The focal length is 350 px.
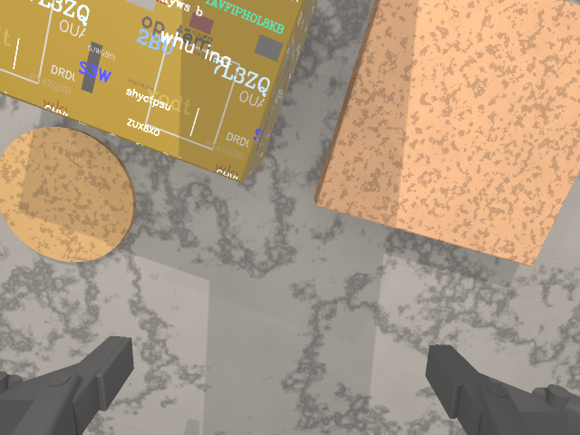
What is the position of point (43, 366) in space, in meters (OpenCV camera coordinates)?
(-0.183, 0.111, 0.262)

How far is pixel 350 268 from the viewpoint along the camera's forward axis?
240mm

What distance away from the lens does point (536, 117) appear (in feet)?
0.623

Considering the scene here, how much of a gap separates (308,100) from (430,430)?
0.856 ft

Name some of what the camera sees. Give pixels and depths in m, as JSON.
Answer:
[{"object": "box", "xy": [159, 71], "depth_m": 0.127}, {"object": "coaster", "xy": [66, 194], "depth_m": 0.225}]

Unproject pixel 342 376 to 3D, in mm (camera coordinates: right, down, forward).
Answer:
(39, 118, 261)

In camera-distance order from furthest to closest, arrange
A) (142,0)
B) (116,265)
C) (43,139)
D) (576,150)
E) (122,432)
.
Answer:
(122,432) → (116,265) → (43,139) → (576,150) → (142,0)

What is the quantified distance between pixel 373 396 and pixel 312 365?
5.4cm

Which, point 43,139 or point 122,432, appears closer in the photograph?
point 43,139

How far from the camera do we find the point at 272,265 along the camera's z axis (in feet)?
0.787

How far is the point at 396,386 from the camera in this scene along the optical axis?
10.33 inches

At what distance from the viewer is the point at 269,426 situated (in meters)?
0.272

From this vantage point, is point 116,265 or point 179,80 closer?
point 179,80

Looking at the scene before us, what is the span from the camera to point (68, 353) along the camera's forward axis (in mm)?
259

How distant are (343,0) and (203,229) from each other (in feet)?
0.531

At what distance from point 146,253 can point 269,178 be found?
0.098m

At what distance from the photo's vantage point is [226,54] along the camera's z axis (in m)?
0.125

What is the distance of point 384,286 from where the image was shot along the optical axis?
24.3cm
